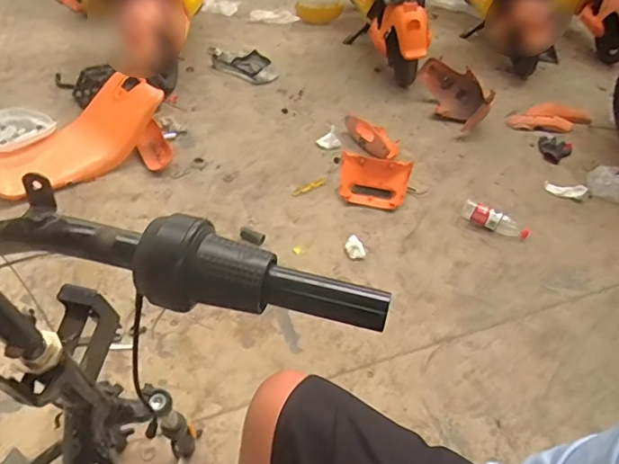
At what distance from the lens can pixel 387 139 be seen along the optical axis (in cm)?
204.5

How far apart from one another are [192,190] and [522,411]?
1.242 meters

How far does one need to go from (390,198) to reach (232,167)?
580mm

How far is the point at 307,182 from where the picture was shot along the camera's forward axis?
1968 millimetres

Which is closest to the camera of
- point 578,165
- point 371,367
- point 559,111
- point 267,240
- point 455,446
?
point 455,446

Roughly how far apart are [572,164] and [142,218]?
1736mm

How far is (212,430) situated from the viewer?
111.4cm

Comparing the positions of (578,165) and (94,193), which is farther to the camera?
(578,165)

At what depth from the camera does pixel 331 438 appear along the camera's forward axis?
54.7cm

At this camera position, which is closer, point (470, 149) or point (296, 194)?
point (296, 194)

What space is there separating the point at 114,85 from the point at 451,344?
1360 mm

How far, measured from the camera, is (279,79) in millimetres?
2474

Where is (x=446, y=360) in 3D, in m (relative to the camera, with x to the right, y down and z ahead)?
(0.343, 0.320, 1.318)

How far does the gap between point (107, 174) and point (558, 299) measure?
148.2cm

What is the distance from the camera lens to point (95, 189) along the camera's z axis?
5.731ft

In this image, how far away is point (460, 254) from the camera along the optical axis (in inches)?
64.94

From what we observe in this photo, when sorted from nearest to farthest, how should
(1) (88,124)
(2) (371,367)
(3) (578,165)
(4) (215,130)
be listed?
(2) (371,367)
(1) (88,124)
(4) (215,130)
(3) (578,165)

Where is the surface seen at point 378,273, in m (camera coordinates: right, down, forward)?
(0.205, 0.125, 1.571)

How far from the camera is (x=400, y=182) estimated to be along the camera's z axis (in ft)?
6.009

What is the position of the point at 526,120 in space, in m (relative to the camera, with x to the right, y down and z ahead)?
(1.009, -0.520, 2.450)

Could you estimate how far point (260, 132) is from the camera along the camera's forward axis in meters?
2.126

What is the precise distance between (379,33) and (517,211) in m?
1.268

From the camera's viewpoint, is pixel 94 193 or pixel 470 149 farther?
pixel 470 149
